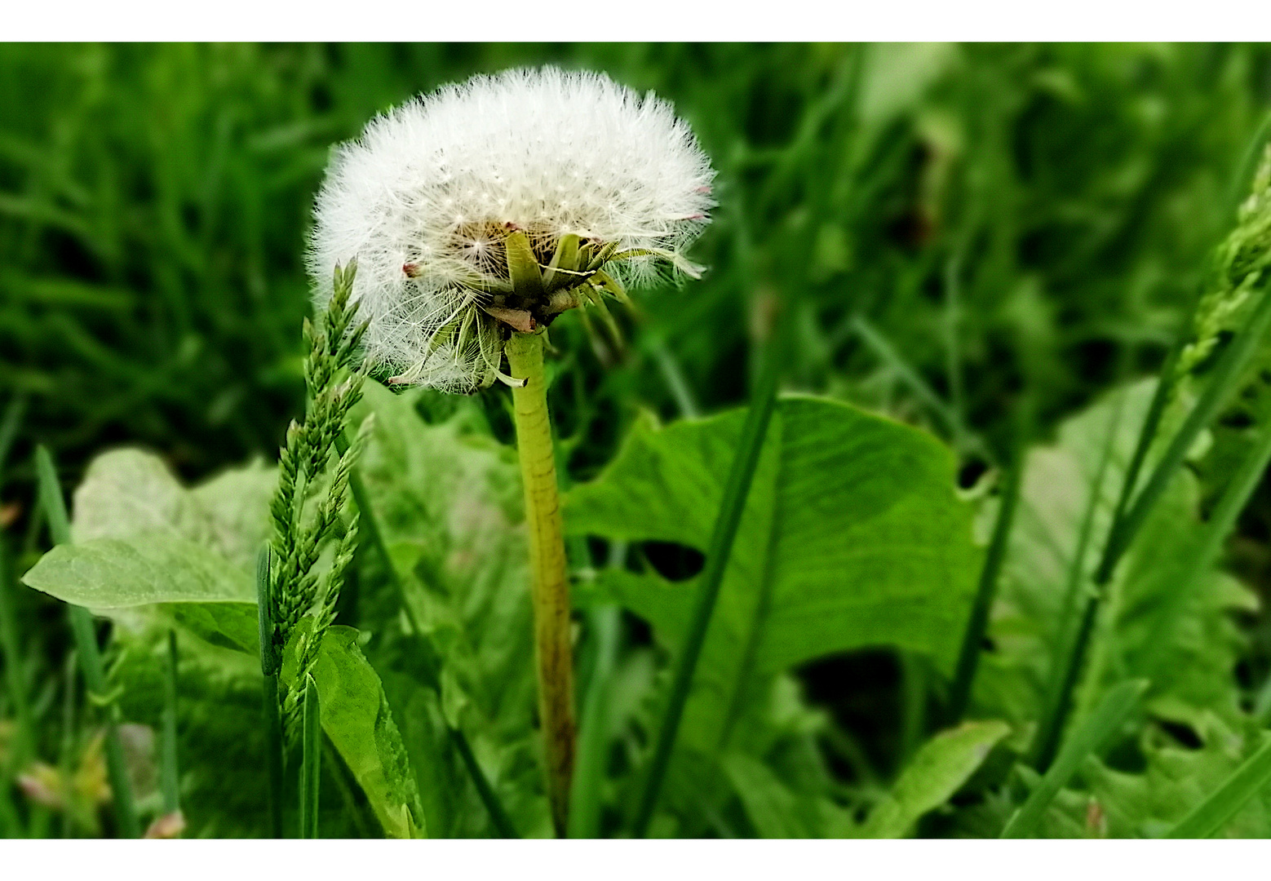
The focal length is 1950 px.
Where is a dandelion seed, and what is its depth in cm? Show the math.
Pixel: (494, 193)
Opposite edges: (319, 285), (697, 143)
Apparent span = √((697 − 319)² + (285 − 143)²) = 404 px
Actual span ≈ 4.2 cm
Distance from the camera = focal length × actual span ÷ apparent span = 1950 × 4.2 ÷ 404 = 20.3 cm
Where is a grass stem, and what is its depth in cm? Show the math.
Pixel: (713, 576)
Opposite edges: (637, 835), (786, 320)
Apparent span = √((786 − 637)² + (835 − 320)²) = 536 px
Actual span ≈ 6.2 cm
Distance from the camera = focal length × actual span ÷ apparent span = 1950 × 6.2 ÷ 536 = 22.6 cm
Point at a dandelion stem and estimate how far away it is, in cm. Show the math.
Pixel: (544, 569)
Opposite edges: (525, 334), (563, 833)
Apparent span = √((563 − 525)² + (833 − 334)²) = 500 px
Actual span ≈ 5.7 cm
Distance from the camera = focal length × actual span ÷ apparent span = 1950 × 5.7 ÷ 500 = 22.2 cm
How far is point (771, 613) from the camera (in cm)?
27.3
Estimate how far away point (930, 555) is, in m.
0.263
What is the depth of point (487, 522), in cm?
27.1
